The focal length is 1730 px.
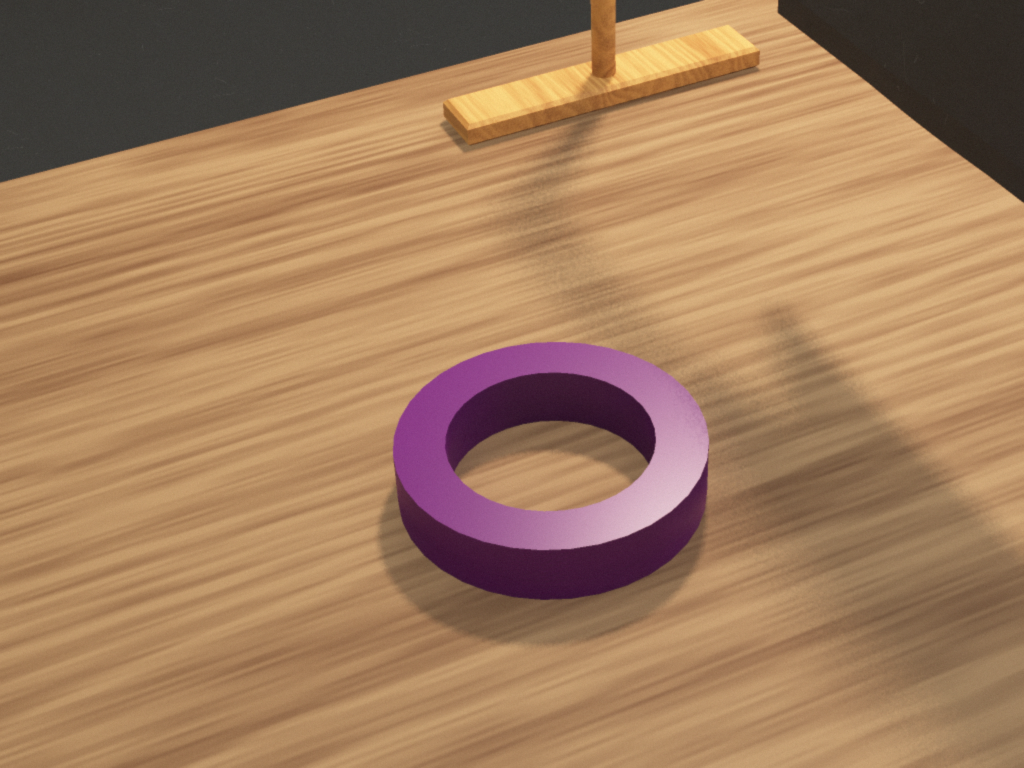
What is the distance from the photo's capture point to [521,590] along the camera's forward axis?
594mm

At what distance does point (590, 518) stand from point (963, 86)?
18.9cm

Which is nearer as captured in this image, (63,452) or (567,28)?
(63,452)

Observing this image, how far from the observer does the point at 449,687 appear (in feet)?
1.859

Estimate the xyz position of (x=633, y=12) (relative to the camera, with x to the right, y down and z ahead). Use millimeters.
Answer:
(197, -601, 2806)

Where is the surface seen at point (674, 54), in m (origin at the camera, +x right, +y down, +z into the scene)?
(0.081, -0.164, 0.865)

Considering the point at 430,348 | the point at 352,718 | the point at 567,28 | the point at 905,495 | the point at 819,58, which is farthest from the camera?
the point at 567,28

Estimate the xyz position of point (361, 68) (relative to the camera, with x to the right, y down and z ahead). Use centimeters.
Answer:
(-23.4, -49.1, 270.0)

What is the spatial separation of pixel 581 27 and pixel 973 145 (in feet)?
7.287

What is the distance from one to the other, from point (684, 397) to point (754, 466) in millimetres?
37

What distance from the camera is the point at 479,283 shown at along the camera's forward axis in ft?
2.431

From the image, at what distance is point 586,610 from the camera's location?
0.591 m

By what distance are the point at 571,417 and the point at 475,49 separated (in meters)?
2.137

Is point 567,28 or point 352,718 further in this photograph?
point 567,28

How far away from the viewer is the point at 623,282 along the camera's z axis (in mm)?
737

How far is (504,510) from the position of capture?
59.6cm

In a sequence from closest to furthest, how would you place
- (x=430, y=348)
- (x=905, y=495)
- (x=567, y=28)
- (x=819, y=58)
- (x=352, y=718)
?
1. (x=352, y=718)
2. (x=905, y=495)
3. (x=430, y=348)
4. (x=819, y=58)
5. (x=567, y=28)

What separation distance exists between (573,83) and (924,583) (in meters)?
0.350

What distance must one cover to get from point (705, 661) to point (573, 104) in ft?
1.155

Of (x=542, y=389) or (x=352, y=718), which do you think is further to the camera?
(x=542, y=389)

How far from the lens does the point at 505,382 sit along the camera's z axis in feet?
2.138

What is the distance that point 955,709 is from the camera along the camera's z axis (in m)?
0.551

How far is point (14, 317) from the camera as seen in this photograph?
2.415 ft
